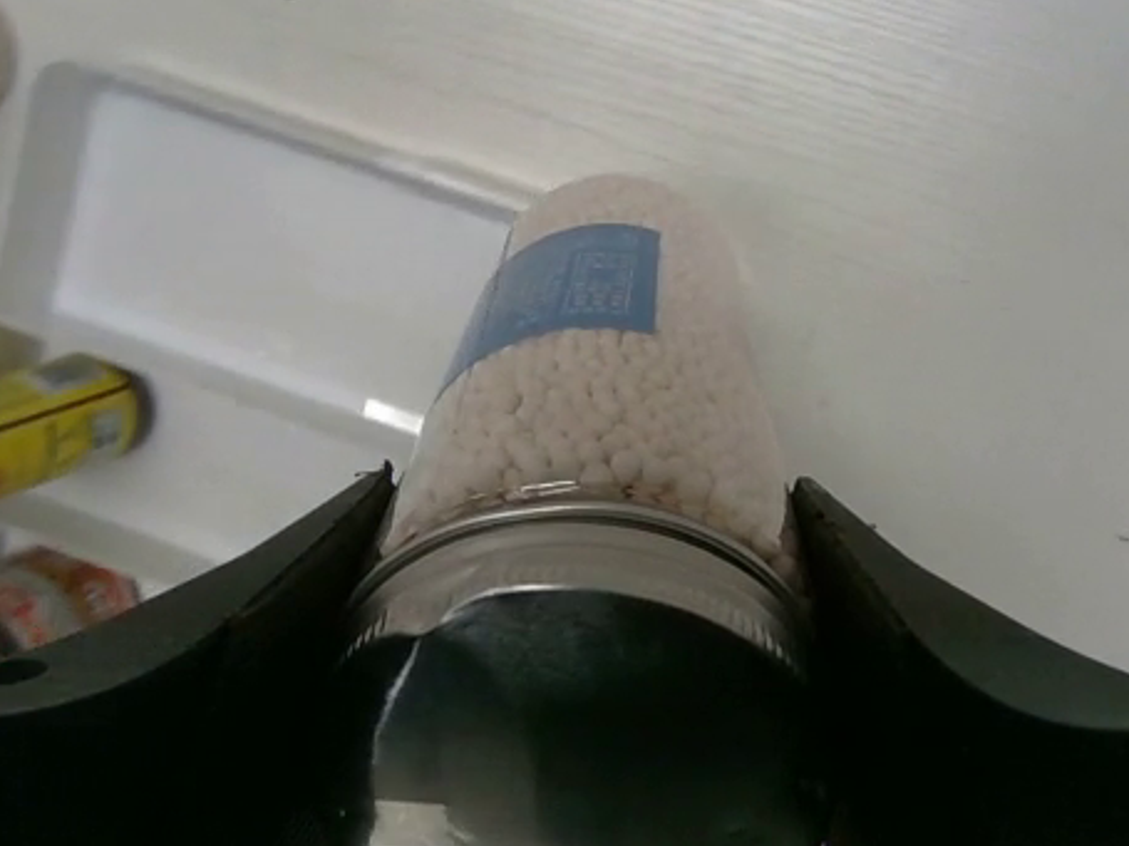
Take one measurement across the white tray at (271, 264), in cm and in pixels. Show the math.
Real size ≈ 19.8 cm
Edges: (148, 576), (287, 120)
Size in pixels = √((287 − 148)² + (576 − 120)²) = 477 px
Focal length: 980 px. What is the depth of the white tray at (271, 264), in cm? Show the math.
Depth = focal length × real size ÷ size in pixels = 980 × 19.8 ÷ 477 = 40.7 cm
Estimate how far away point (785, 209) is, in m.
0.360
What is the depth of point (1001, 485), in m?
0.372
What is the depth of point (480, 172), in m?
0.366
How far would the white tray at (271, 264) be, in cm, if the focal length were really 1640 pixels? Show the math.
Depth = focal length × real size ÷ size in pixels = 1640 × 19.8 ÷ 477 = 68.1 cm
